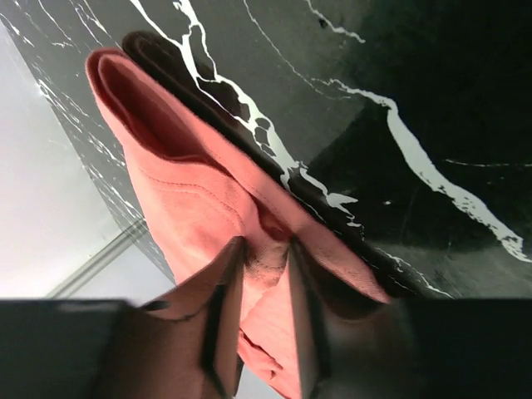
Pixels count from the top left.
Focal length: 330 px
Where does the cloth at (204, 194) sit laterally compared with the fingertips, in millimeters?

Left by 29 millimeters

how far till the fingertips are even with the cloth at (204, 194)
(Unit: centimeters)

2.0 centimeters

